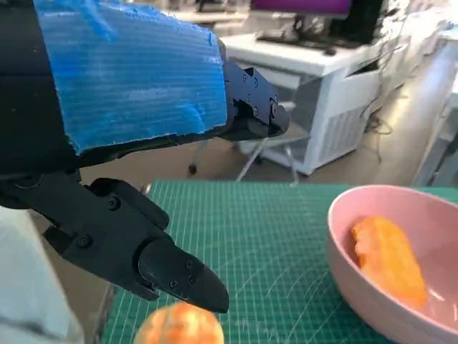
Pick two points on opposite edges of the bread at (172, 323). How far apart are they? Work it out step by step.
Real span ≈ 6.7 cm
Edges: (144, 323), (218, 323)
Apparent span = 218 - 144 = 74 px
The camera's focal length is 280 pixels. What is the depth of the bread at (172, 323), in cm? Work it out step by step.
Depth = focal length · real span / apparent span = 280 · 6.7 / 74 = 25.4 cm
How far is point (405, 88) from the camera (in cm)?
373.6
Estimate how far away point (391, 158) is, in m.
2.138
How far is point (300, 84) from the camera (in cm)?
137.3
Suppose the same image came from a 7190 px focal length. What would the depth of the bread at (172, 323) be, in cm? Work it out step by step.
Depth = focal length · real span / apparent span = 7190 · 6.7 / 74 = 651.0 cm
